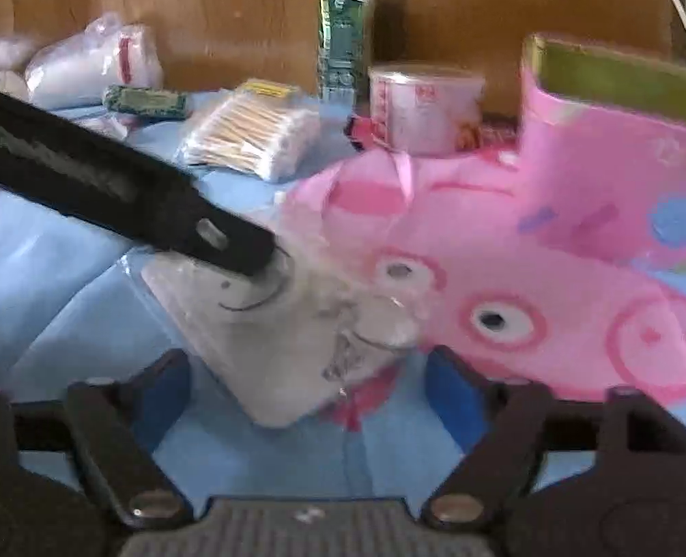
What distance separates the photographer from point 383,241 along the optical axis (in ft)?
0.74

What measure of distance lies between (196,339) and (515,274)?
0.13m

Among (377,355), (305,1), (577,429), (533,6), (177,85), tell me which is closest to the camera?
(577,429)

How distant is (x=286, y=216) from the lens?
239mm

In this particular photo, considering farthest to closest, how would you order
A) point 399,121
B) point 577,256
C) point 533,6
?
1. point 533,6
2. point 399,121
3. point 577,256

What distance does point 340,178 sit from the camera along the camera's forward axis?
0.28 m

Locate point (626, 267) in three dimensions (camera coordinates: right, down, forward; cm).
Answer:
(13.3, -0.2, 21.3)

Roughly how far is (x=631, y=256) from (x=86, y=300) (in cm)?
24.2

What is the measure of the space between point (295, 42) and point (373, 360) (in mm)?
504

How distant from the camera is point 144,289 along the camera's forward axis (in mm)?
198

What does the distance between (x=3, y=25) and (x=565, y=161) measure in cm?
81.0

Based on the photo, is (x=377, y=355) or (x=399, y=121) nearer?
(x=377, y=355)

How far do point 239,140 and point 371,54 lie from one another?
0.29 m

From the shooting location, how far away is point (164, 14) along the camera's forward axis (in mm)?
558

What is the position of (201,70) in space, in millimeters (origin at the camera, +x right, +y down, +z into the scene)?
(-177, -261, 587)

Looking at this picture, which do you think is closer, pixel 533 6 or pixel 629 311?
pixel 629 311

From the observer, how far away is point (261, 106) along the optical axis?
1.034 feet

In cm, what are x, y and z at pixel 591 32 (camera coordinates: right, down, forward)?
(27.8, -26.0, 46.2)

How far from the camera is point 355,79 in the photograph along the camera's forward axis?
50.0cm

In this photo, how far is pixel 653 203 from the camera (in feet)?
0.65

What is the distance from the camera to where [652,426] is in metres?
0.07

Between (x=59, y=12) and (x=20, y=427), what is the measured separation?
0.73 m

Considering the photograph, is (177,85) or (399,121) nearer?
(399,121)
